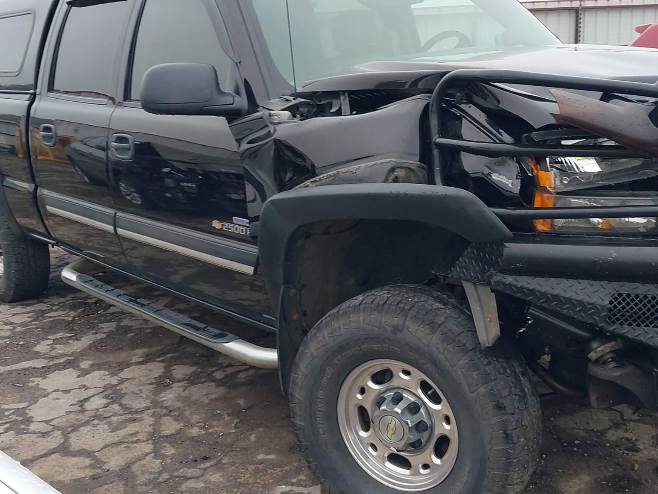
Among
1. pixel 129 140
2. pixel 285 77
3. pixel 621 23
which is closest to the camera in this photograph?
pixel 285 77

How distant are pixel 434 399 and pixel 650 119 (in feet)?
3.62

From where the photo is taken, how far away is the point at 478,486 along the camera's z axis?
2497mm

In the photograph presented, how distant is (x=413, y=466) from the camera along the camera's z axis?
2752 mm

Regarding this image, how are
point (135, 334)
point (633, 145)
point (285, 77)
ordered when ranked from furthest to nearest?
1. point (135, 334)
2. point (285, 77)
3. point (633, 145)

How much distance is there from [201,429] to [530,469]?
172cm

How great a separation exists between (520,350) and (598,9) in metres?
15.0

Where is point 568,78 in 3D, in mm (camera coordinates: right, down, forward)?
(688, -486, 2341)

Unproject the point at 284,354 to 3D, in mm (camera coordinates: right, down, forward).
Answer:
(-163, 395, 3073)

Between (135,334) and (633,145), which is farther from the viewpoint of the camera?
(135,334)

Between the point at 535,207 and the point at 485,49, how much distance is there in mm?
1420

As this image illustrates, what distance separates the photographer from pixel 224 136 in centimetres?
331

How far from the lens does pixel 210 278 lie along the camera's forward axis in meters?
3.63

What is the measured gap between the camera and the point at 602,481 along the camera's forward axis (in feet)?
9.89

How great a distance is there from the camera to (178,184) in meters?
3.60

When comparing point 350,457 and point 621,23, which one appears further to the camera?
point 621,23

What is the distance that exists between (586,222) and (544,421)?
136 centimetres

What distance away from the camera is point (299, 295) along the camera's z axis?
301 cm

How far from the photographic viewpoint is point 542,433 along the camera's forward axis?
3.30 metres

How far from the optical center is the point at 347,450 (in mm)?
2849

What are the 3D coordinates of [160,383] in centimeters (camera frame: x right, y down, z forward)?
(-85, 69, 429)

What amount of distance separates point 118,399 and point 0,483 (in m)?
2.41

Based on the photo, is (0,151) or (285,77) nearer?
(285,77)
